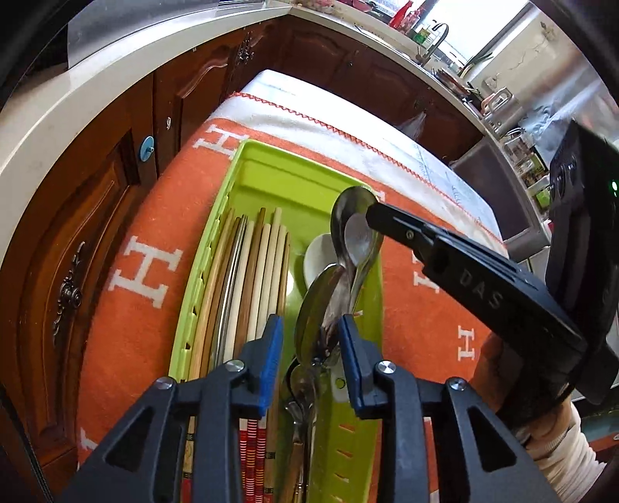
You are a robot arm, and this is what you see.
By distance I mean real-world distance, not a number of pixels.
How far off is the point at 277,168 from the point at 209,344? 14.2 cm.
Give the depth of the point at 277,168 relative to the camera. 18.3 cm.
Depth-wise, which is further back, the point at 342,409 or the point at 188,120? The point at 188,120.
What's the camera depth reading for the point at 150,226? 15.0 cm.
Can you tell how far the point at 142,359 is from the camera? 11.6 cm.
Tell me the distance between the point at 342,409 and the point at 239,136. 26.7 cm.
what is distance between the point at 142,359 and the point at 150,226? 9.6 cm.
